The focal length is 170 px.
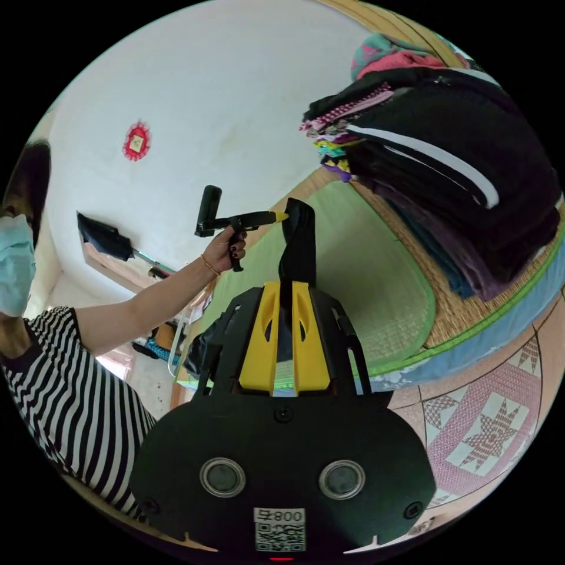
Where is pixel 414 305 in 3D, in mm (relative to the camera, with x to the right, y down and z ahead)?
(299, 40, 318)

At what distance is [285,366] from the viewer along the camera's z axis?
512 millimetres

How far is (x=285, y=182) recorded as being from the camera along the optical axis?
93.3 cm

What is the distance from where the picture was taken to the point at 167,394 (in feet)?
7.899

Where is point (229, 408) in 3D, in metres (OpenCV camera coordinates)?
(-0.019, 0.040, 0.045)

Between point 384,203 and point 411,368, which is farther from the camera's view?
point 384,203

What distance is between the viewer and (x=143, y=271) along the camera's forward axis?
159.2 cm

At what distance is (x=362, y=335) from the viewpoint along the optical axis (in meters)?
0.385

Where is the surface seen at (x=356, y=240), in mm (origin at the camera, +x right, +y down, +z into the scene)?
(240, -163, 524)

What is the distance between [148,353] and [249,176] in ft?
11.123

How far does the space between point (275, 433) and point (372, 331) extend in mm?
400

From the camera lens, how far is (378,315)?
37.6 cm

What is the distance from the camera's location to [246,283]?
2.687 ft

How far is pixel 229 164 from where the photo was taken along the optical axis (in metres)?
0.823

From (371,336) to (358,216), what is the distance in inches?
17.17

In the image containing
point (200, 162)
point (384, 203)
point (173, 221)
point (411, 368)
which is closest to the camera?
point (411, 368)

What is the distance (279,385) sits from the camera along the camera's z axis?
479 millimetres

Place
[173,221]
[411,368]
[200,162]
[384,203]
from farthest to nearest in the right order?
[173,221]
[200,162]
[384,203]
[411,368]

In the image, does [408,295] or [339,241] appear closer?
[408,295]

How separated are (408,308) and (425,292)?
5.6cm

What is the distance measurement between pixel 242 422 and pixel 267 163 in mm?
1121

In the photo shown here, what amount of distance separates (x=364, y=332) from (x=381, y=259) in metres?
0.212

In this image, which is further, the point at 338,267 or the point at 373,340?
the point at 338,267
